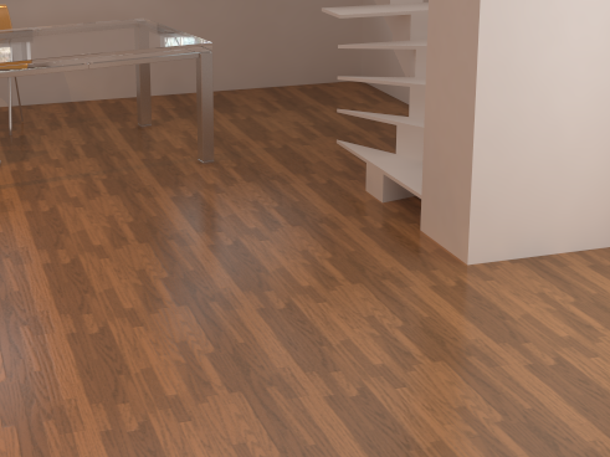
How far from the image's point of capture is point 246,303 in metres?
4.74

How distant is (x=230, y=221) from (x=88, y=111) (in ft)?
8.86

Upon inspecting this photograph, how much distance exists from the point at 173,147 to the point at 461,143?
2.53 metres

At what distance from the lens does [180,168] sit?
664cm

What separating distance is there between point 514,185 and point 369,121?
8.94 feet

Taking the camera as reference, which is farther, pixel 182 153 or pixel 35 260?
pixel 182 153

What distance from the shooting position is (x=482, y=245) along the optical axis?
5.19 metres

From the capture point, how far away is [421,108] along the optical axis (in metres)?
6.28

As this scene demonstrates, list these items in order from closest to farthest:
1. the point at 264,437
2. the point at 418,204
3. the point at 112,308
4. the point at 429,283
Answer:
the point at 264,437, the point at 112,308, the point at 429,283, the point at 418,204

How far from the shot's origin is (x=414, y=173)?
5.94 meters

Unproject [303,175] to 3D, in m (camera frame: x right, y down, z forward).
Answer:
(-0.01, -0.31, 6.51)

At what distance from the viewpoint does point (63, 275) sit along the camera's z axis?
502cm

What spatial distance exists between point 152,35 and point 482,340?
3265 mm

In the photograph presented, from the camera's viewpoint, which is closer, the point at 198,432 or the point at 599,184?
the point at 198,432

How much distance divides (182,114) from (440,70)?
3093 mm

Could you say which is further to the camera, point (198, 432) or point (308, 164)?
point (308, 164)

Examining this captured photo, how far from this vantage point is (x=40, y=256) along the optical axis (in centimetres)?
523

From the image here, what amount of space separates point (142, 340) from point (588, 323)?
1.81 metres

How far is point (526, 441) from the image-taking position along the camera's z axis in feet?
12.2

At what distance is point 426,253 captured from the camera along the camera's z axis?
5322 millimetres

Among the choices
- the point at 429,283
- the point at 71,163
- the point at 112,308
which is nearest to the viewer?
the point at 112,308

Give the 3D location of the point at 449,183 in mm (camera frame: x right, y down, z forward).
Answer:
(681, -218, 5272)

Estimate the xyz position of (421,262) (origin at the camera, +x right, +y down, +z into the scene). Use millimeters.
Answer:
(543, 156, 5216)
